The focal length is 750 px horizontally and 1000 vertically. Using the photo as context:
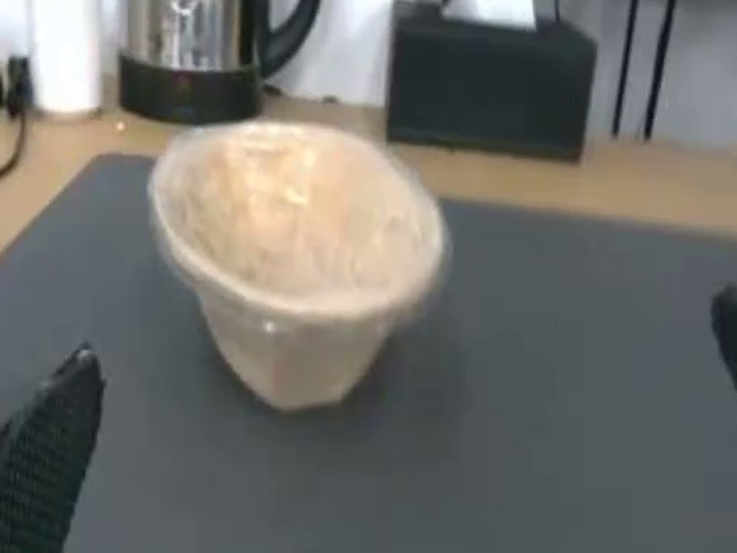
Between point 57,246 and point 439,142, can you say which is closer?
point 57,246

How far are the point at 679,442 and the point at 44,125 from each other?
570 millimetres

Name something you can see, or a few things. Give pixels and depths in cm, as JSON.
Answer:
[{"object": "round beige bowl", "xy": [297, 255], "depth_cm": 43.9}]

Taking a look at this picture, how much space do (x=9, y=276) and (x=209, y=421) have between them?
0.566 ft

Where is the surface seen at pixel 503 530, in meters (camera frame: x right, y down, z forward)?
(0.055, 0.078, 0.308)

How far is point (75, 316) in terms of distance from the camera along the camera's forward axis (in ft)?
1.34

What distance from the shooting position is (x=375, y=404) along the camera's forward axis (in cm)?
37.0

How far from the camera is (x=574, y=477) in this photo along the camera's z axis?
1.117 feet

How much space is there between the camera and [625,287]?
0.51 meters

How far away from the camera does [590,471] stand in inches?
13.53

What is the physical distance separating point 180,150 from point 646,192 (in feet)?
1.51

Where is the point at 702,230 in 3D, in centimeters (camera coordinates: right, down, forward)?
(27.5, -2.8, 62.5)

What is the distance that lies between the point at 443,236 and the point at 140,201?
0.904 feet

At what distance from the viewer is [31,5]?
65.6 cm

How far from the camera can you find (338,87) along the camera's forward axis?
0.85 metres

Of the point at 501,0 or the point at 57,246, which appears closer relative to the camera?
the point at 57,246

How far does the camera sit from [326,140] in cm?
47.4

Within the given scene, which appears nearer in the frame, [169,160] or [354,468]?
[354,468]
